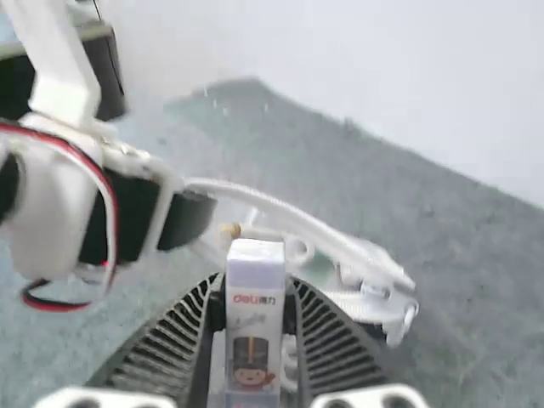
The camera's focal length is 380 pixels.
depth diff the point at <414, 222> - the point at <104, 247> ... 30 centimetres
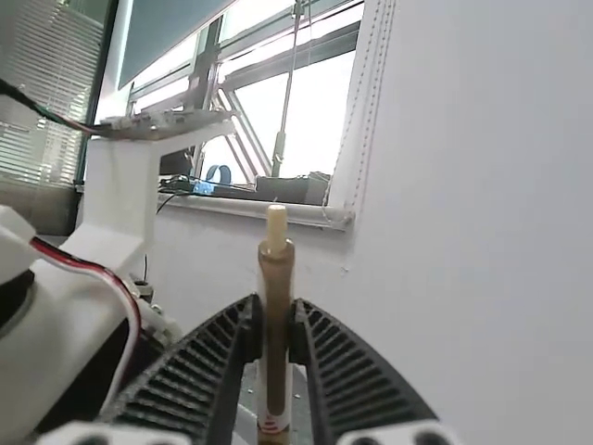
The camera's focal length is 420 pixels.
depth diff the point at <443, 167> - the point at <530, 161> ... 8 centimetres
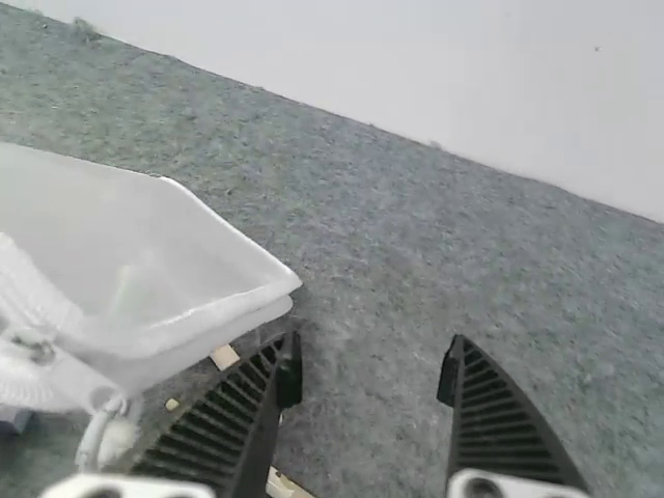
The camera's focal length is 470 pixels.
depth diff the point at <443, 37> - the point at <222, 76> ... -8 centimetres
